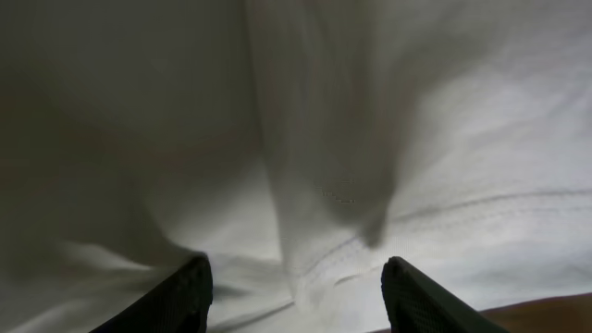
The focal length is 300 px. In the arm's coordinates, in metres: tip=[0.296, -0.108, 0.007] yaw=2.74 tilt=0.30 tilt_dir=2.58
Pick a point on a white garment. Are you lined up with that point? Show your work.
White garment: pixel (410, 102)
Where the gripper would land: (284, 244)
Offset right in the image: about 0.040 m
Offset up in the image: about 0.049 m
Image right, in the arm's axes = (cos(yaw), sin(yaw)) = (cos(2.74), sin(2.74)) = (-0.920, 0.391)
Image up, in the arm's axes = (-sin(yaw), cos(yaw)) = (-0.391, -0.920)
Move = offset right * image right + offset up * image up = 0.040 * (-0.920, 0.391) + 0.049 * (-0.391, -0.920) = (-0.056, -0.029) m
Target = tip + move = (0.296, -0.108) + (-0.056, -0.029) = (0.240, -0.137) m
Length of the move = sqrt((-0.056)^2 + (-0.029)^2) = 0.063 m
Lined up (within 0.02 m)? 0.063 >= 0.02, so no
